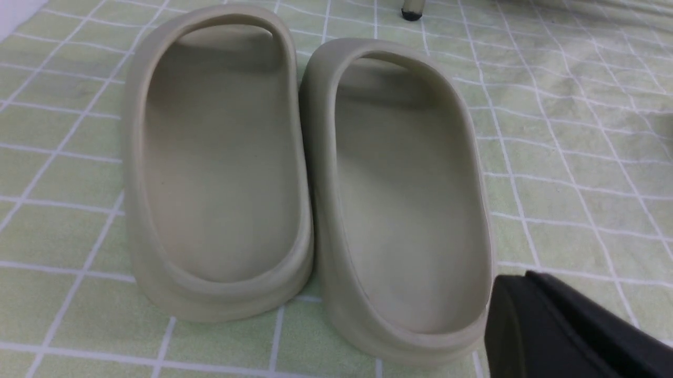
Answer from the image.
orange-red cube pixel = Not in view.
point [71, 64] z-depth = 13.5 inches.
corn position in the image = No corn visible.
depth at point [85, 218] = 9.9 inches.
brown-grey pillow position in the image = Not in frame.
